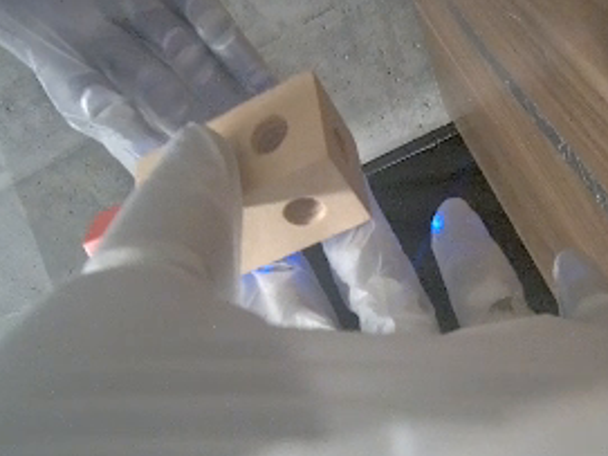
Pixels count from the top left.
Input: Camera distance of the spot at 481,205? Answer in centimeters. Tell me briefly.
Output: It's roughly 70.6cm from the lens.
Input: how far apart the spot at 93,113 and the block @ 283,174
Answer in centimeters. Tell me briefly.
Output: Around 15.1cm.
Input: quick check: the block @ 283,174 or the spot at 456,187 closer to cam? Tell me briefly.
Output: The block @ 283,174 is closest.
Input: Tell me: the spot at 57,126 or the spot at 93,113, which is nearer the camera? Tell me briefly.
Output: The closer one is the spot at 93,113.
Input: Depth comparison between the spot at 185,93 and the spot at 404,32: which is farther? Tell me briefly.
Output: That's the spot at 404,32.
Input: How far apart, point to point, are the spot at 456,187 and the spot at 404,32? Answer in centimeters. Tell me briefly.
Output: ~24.7cm
Input: What's the range from the camera to the spot at 591,252? Answer in centimeters. Tell me briefly.
Output: Roughly 36.7cm from the viewpoint.
